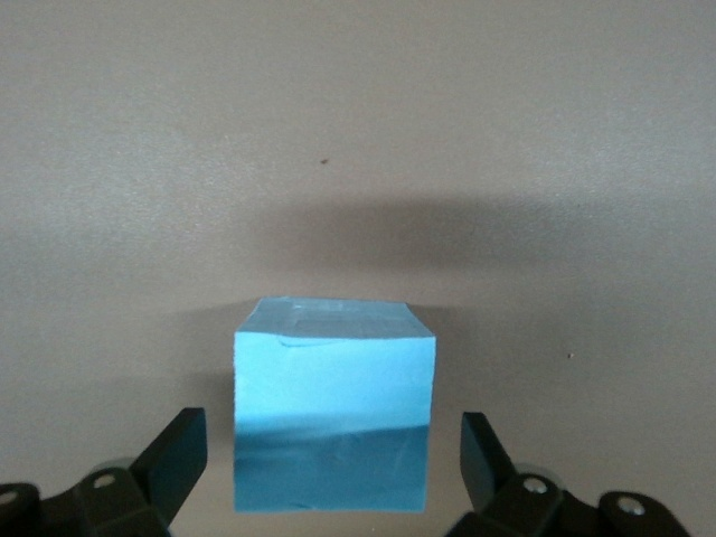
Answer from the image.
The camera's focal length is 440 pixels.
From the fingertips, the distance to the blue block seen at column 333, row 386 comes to 5.1 cm.
